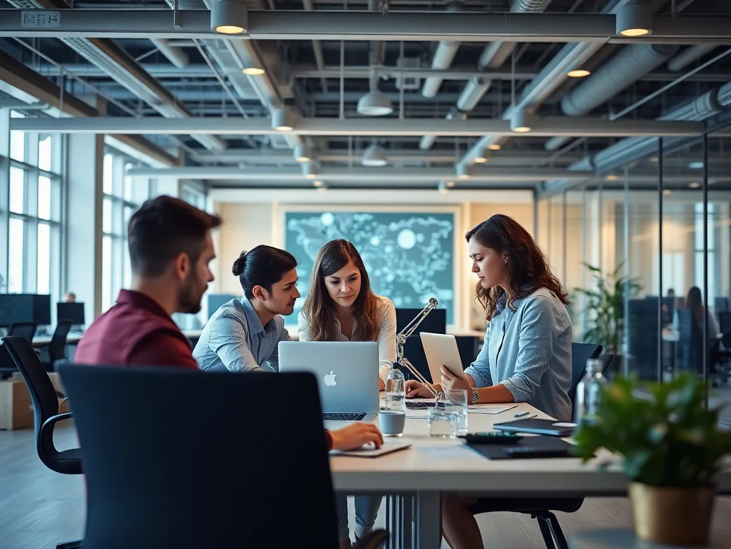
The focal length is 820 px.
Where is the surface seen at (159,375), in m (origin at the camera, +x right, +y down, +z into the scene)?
(-0.35, 0.17, 1.38)

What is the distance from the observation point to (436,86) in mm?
8888

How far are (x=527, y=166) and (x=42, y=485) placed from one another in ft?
39.5

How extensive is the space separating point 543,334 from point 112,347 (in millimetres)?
1798

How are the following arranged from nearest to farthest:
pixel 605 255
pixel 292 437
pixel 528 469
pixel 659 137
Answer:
pixel 292 437 → pixel 528 469 → pixel 659 137 → pixel 605 255

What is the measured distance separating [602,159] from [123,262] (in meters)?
7.81

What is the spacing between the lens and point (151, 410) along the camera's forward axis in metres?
1.40

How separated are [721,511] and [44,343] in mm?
7105

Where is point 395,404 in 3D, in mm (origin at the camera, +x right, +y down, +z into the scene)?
(98, 431, 2701)

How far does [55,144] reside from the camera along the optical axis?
1075 centimetres

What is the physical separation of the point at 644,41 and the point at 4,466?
5.18 meters

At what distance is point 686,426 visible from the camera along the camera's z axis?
1.36 meters

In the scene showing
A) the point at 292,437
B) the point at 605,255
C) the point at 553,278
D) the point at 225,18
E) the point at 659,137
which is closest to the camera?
the point at 292,437

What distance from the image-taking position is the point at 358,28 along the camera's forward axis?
17.0 ft

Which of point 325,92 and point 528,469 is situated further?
point 325,92

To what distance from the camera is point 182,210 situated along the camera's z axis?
181cm

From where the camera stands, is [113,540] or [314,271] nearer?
[113,540]

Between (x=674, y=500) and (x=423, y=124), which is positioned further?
(x=423, y=124)

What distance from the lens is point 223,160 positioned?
14.3 m

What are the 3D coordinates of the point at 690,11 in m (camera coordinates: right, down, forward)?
(2.64, -2.14, 6.63)

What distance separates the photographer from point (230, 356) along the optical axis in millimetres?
3035

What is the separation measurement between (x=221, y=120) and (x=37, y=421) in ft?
17.3

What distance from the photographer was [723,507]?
182 inches
